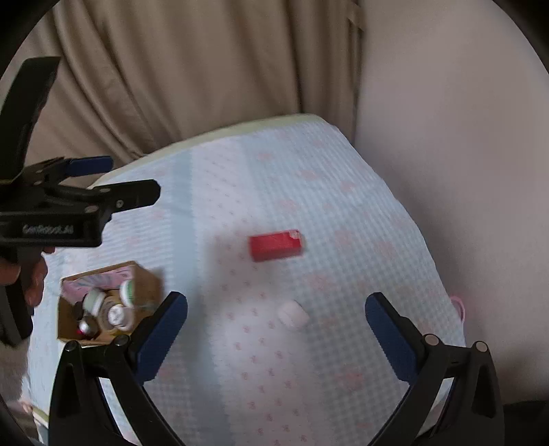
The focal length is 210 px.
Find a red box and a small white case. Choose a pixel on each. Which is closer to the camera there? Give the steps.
Red box: pixel (276, 245), depth ≈ 38.9 cm
Small white case: pixel (293, 315), depth ≈ 35.3 cm
Compare the depths: 35.3 < 38.9
Closer: small white case
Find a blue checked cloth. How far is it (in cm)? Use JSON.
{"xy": [308, 178], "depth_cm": 51.3}
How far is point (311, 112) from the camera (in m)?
0.776
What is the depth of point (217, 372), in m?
0.306
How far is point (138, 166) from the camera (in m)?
0.637
